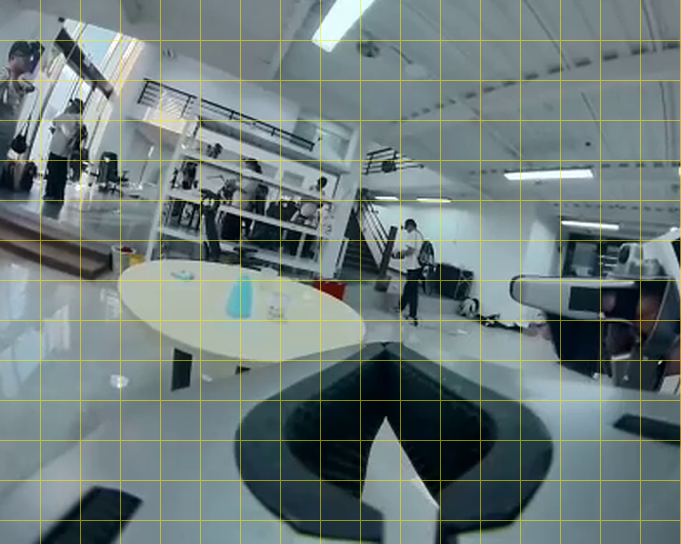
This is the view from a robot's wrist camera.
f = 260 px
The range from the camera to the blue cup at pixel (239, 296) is 0.87 m.
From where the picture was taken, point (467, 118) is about 2.34 m away.
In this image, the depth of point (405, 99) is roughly 2.67 m.
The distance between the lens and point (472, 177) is 4.31 m.
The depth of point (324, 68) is 2.48 m.
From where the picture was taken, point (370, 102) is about 3.02 m away.
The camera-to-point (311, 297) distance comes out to 1.36 m.
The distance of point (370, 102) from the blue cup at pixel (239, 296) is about 3.27 m.
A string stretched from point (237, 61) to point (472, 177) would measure 4.34 m.
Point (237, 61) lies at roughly 2.50 m from the camera.
